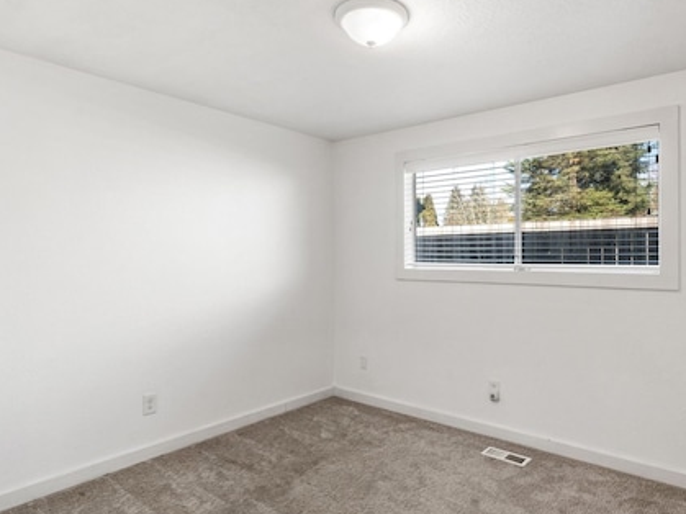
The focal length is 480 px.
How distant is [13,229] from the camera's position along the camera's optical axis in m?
2.63

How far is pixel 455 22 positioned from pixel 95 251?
91.9 inches

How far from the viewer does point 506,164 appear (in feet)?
11.2

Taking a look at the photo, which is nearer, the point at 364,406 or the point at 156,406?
the point at 156,406

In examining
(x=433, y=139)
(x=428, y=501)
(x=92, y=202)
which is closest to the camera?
(x=428, y=501)

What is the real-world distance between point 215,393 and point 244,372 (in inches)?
11.0

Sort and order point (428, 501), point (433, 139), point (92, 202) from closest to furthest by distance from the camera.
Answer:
point (428, 501)
point (92, 202)
point (433, 139)

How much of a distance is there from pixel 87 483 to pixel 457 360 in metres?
2.47

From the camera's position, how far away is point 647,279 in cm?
267

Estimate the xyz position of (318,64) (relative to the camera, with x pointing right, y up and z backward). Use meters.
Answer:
(-0.12, 1.05, -2.68)

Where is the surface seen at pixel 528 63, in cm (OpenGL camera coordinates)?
(100, 104, -255)

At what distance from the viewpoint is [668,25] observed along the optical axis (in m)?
2.10

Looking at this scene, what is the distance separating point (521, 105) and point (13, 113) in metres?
2.99

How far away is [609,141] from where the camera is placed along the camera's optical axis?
9.41 ft

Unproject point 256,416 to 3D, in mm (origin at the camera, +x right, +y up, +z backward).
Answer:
(-655, -1234, -3735)

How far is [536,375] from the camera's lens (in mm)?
3122

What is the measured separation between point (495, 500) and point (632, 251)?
5.52 feet

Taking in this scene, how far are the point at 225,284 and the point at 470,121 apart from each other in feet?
7.11

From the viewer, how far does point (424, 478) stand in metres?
2.73

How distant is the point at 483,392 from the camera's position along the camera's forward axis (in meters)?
3.39

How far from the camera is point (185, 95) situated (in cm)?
327

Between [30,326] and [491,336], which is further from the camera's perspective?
[491,336]

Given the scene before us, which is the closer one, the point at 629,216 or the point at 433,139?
the point at 629,216
